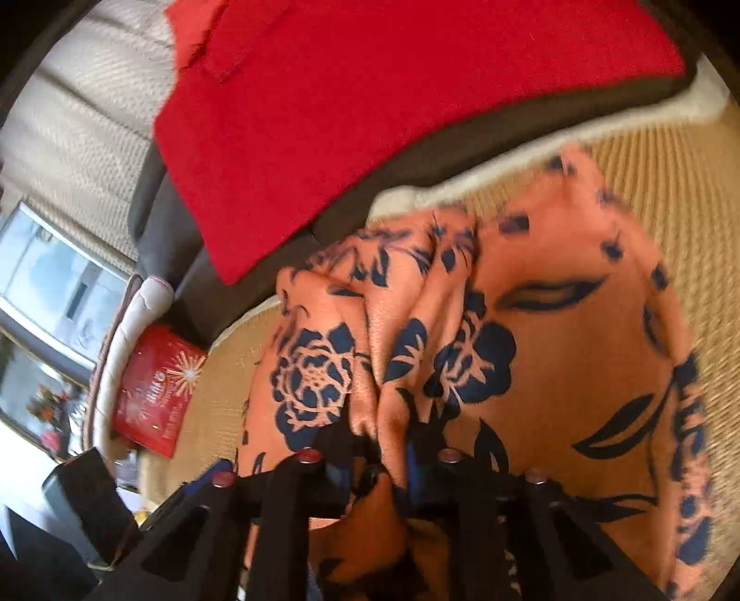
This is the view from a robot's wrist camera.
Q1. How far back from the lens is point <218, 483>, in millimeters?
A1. 62 millimeters

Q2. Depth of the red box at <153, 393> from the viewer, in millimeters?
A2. 491 millimeters

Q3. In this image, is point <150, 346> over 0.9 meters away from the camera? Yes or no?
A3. no

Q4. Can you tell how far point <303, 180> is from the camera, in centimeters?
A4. 31.8 centimeters

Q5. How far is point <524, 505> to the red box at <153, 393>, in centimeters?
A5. 71.3 centimeters

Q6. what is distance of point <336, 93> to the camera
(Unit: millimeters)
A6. 243 millimeters

